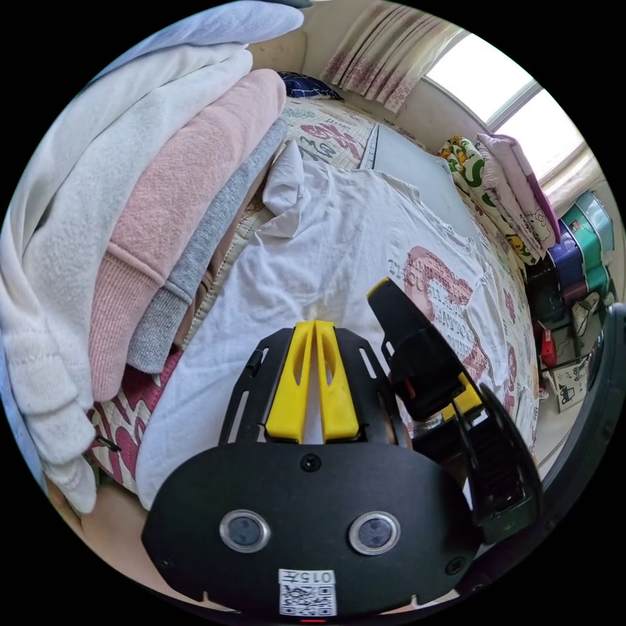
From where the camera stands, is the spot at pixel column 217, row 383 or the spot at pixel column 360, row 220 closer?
the spot at pixel column 217, row 383
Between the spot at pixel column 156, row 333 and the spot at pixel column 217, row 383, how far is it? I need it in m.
about 0.078 meters
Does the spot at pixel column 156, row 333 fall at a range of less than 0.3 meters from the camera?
yep
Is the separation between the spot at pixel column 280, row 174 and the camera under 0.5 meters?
yep
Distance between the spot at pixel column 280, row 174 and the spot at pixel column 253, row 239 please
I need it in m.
about 0.156 meters
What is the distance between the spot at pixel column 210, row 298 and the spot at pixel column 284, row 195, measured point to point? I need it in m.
about 0.210 meters
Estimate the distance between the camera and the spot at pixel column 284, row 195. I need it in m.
about 0.268 meters
